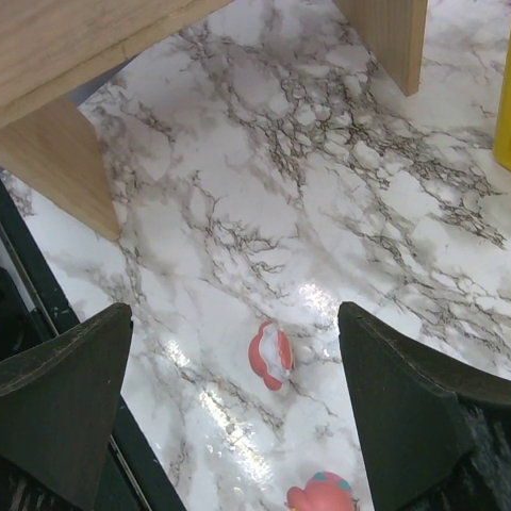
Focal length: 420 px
Q: How close are the fingertips to the pink toy at [326, 492], distance-wise?
A: about 233 millimetres
